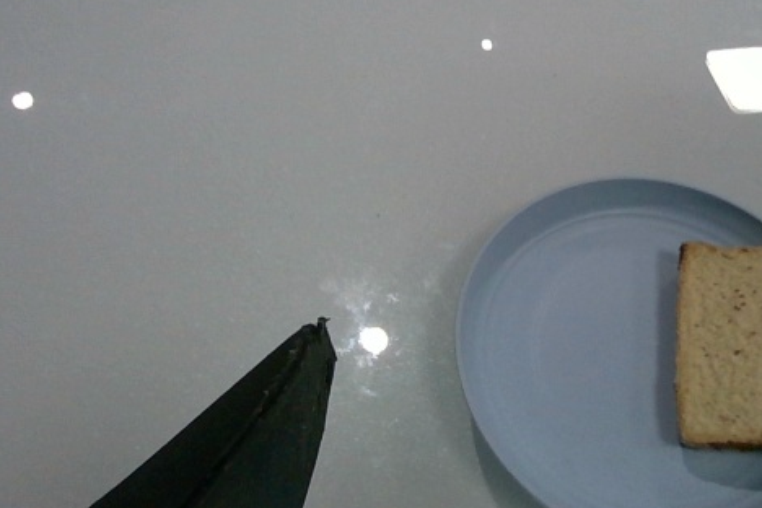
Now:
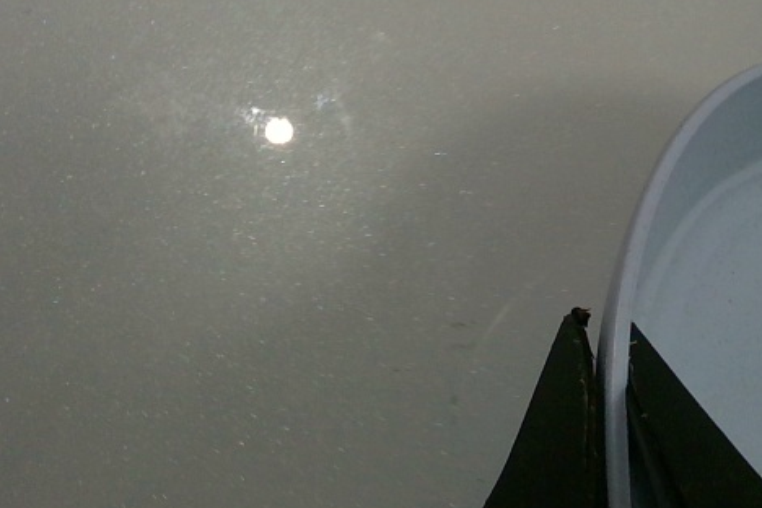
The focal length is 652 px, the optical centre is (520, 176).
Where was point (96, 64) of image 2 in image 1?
[312, 286]
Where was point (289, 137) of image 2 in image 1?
[407, 304]
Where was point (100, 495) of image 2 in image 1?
[351, 478]
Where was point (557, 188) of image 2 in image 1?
[549, 305]
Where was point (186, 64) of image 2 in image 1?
[353, 278]
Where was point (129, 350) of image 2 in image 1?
[352, 415]
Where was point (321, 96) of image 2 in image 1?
[420, 281]
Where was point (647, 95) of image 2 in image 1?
[594, 246]
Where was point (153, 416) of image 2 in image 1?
[368, 442]
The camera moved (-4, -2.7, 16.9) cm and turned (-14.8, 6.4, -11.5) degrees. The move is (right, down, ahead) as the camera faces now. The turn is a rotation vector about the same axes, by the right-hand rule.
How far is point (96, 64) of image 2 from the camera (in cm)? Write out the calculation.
In image 1: (312, 286)
Lens distortion: small
With the camera's turn undone = (312, 286) rotated by (14.8, -6.4, 11.5) degrees = (227, 65)
Shift in x = 227 - 96 = 131 px
Pixels from centre = 227 - 520 = -293 px
Depth = (focal length × move right - pixels from centre × move ahead) / shift = (652 × (-4) - (-293) × 16.9) / 131 = (-2608 - (-4951.7)) / 131 = 2343.7 / 131 = 17.9 cm
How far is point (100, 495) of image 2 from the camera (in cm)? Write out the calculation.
In image 1: (351, 478)
Lens distortion: small
With the camera's turn undone = (351, 478) rotated by (14.8, -6.4, 11.5) degrees = (247, 256)
Shift in y = 256 - 495 = -239 px
Pixels from centre = 256 - 176 = 80 px
Depth = (focal length × move down - pixels from centre × move ahead) / shift = (652 × (-2.7) - 80 × 16.9) / (-239) = (-1760.4 - 1352) / (-239) = -3112.4 / (-239) = 13.0 cm
